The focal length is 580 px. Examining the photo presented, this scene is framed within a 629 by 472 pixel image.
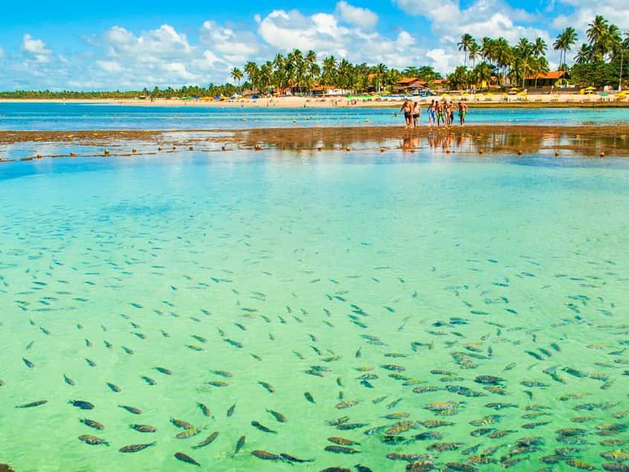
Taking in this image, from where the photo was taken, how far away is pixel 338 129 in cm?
5694

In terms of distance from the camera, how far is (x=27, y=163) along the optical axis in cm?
3181

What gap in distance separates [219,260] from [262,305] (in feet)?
9.88

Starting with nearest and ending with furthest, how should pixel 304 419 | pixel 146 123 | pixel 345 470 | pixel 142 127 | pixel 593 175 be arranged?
pixel 345 470 → pixel 304 419 → pixel 593 175 → pixel 142 127 → pixel 146 123

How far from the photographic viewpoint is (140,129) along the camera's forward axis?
2411 inches

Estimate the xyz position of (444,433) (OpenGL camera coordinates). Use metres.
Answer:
(1.44, -2.19, -6.41)

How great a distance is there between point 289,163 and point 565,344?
2318cm

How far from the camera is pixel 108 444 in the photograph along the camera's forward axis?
6326 millimetres

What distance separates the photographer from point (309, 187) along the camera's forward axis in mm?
22672

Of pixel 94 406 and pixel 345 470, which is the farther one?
pixel 94 406

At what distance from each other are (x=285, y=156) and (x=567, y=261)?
2336 cm

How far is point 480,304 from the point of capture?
10108mm

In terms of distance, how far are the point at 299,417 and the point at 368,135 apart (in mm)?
42419

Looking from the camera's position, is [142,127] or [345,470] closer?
[345,470]

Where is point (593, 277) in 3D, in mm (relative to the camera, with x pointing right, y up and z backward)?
(5409, -808, -11208)

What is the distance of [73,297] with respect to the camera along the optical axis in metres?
10.7

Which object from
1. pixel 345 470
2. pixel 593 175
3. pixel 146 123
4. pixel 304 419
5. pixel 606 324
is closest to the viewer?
pixel 345 470

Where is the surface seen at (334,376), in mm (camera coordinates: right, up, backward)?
(265, -1875, -7711)

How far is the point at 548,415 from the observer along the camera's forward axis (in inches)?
261

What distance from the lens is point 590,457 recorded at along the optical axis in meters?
5.85

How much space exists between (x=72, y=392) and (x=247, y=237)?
26.1ft

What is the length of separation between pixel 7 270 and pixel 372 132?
1613 inches
